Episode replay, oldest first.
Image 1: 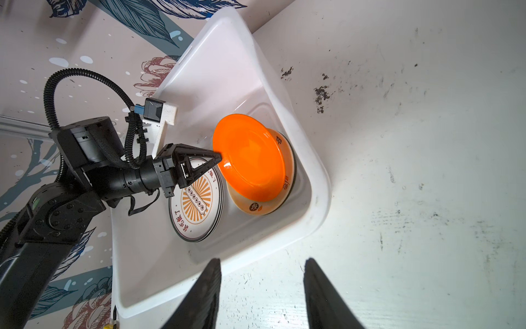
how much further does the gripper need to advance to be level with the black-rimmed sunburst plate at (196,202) 28.6 cm.
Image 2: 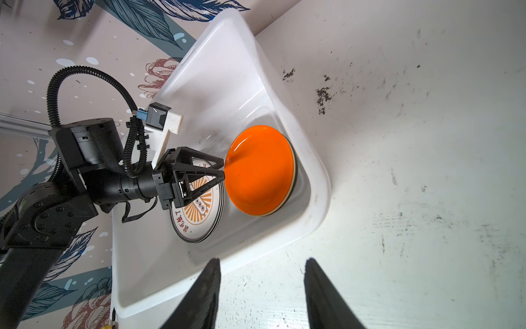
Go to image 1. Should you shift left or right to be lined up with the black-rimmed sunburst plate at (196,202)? Left.
